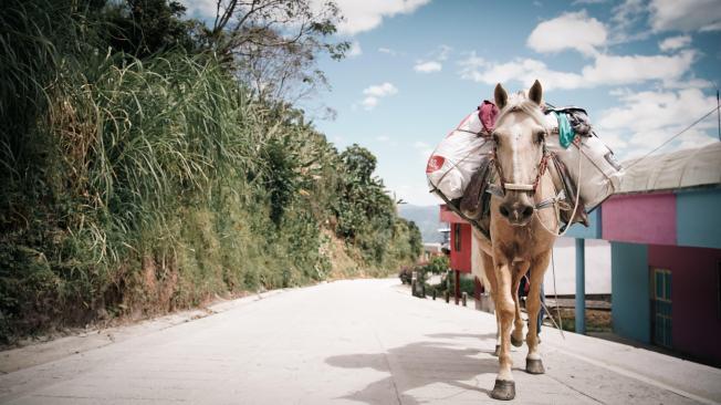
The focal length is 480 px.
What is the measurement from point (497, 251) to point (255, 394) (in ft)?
8.30

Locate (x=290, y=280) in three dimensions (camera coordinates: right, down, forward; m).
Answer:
(-2.84, 3.15, 19.34)

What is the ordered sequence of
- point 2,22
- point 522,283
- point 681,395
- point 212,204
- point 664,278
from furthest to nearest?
1. point 664,278
2. point 212,204
3. point 522,283
4. point 2,22
5. point 681,395

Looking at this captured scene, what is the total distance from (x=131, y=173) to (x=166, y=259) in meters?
2.01

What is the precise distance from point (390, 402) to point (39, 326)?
4.38 metres

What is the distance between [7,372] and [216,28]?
12674 millimetres

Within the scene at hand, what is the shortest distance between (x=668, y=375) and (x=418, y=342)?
119 inches

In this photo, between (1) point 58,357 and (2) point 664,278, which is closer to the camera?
(1) point 58,357

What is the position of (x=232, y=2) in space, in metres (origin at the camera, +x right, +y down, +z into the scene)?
(-4.03, -6.30, 15.09)

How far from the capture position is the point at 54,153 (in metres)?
5.79

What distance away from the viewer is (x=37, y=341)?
17.8ft

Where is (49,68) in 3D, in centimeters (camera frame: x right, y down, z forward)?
(-357, -154, 548)

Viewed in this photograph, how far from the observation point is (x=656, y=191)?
9.29m

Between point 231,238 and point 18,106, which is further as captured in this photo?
point 231,238

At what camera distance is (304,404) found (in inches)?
145

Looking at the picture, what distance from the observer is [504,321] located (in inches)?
173

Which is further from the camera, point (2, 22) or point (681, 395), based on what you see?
point (2, 22)

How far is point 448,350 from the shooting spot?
20.4ft

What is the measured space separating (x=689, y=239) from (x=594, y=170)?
4.68m

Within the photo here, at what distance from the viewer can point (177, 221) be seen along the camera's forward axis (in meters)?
8.81

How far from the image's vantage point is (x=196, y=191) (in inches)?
368

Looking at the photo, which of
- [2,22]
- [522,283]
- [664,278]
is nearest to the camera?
[2,22]

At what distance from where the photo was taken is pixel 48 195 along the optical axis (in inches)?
230
